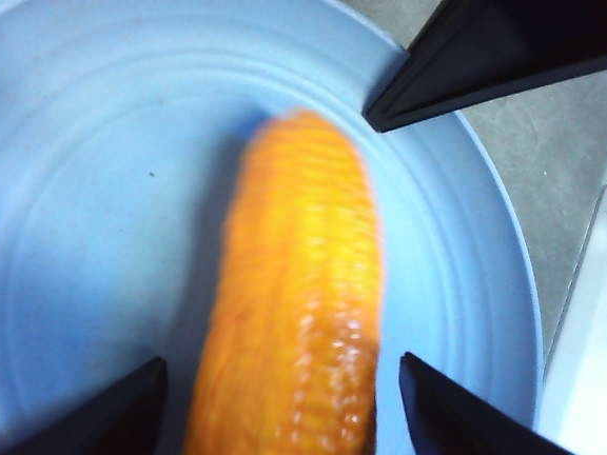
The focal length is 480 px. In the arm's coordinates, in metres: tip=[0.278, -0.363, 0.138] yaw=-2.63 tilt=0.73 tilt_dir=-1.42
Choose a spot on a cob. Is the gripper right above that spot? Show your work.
Cob: pixel (298, 347)
Spot straight below the gripper: (289, 368)
Error right in the picture ~ -0.003 m
Error up in the picture ~ 0.003 m
Picture right, in the arm's axes = (cos(yaw), sin(yaw)) = (cos(-2.63), sin(-2.63)) = (-0.872, -0.490)
Picture up, in the arm's axes = (-sin(yaw), cos(yaw)) = (0.490, -0.872)
Move = error right * picture right + error up * picture up = -0.003 * (-0.872, -0.490) + 0.003 * (0.490, -0.872) = (0.004, -0.001) m
New position = tip + move = (0.278, -0.363) + (0.004, -0.001) = (0.282, -0.364) m
Distance to move = sqrt(0.004**2 + (-0.001)**2) = 0.004 m
Lined up (within 0.02 m)? 0.004 < 0.02, so yes
